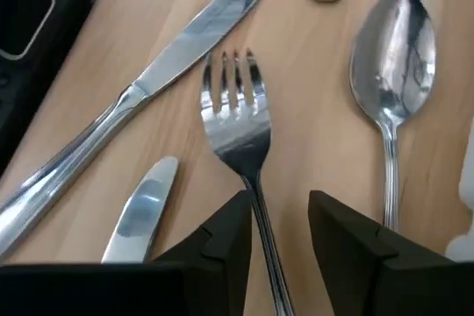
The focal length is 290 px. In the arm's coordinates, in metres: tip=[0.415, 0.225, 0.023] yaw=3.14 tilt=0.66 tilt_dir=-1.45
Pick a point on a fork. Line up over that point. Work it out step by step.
Fork: pixel (235, 132)
Spot straight below the gripper: (282, 213)
Gap right in the picture ≈ -0.019 m
Gap up in the picture ≈ 0.033 m
Picture right, in the arm's axes = (cos(yaw), sin(yaw)) = (cos(3.14), sin(3.14)) = (-1.000, 0.002)
Picture up, in the arm's axes = (-sin(yaw), cos(yaw)) = (-0.002, -1.000)
Move = gap right × picture right + gap up × picture up = -0.019 × (-1.000, 0.002) + 0.033 × (-0.002, -1.000) = (0.019, -0.033) m
Target = tip + move = (0.415, 0.225) + (0.019, -0.033) = (0.434, 0.192) m
Length of the move = √(0.019² + (-0.033)²) = 0.038 m
Lined up already (within 0.02 m)? 0.038 ≥ 0.02, so no
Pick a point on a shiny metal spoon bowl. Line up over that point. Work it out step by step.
Shiny metal spoon bowl: pixel (395, 48)
Spot straight below the gripper: (282, 213)
Gap right in the picture ≈ 0.052 m
Gap up in the picture ≈ 0.070 m
Picture right, in the arm's axes = (cos(yaw), sin(yaw)) = (cos(3.14), sin(3.14)) = (-1.000, 0.002)
Picture up, in the arm's axes = (-sin(yaw), cos(yaw)) = (-0.002, -1.000)
Move = gap right × picture right + gap up × picture up = 0.052 × (-1.000, 0.002) + 0.070 × (-0.002, -1.000) = (-0.052, -0.070) m
Target = tip + move = (0.415, 0.225) + (-0.052, -0.070) = (0.363, 0.155) m
Length of the move = √((-0.052)² + (-0.070)²) = 0.087 m
Lined up already (within 0.02 m)? 0.087 ≥ 0.02, so no
